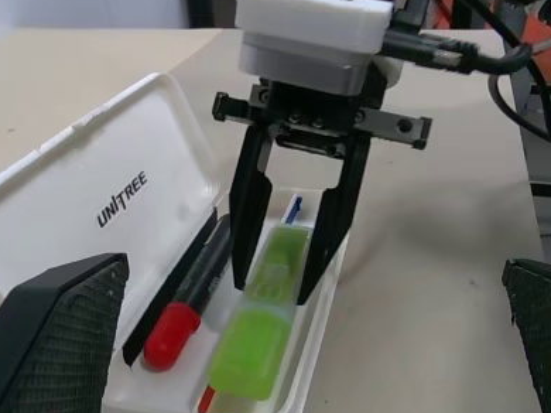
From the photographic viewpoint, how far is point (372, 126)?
0.223 meters

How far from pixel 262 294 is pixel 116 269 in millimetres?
151

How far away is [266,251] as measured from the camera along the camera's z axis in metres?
0.272

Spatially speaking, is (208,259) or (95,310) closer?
(95,310)

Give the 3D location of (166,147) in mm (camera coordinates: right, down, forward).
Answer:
(-55, -29, 284)

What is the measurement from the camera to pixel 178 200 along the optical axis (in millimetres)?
285

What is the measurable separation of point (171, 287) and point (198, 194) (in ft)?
0.225

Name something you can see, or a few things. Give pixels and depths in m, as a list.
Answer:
- white pencil case (82, 205): 0.219 m
- red marker (173, 333): 0.224 m

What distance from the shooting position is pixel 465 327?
241mm

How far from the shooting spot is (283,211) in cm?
33.2

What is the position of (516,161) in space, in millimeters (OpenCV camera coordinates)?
(164, -30, 380)

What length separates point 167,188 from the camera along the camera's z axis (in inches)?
10.91

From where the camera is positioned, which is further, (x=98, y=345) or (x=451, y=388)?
(x=451, y=388)

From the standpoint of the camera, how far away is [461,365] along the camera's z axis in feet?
0.727

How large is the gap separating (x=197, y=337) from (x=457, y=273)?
0.430ft

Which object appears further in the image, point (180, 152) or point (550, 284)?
point (180, 152)

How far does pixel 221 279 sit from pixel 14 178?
0.111 metres

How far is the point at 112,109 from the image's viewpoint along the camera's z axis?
0.808 ft
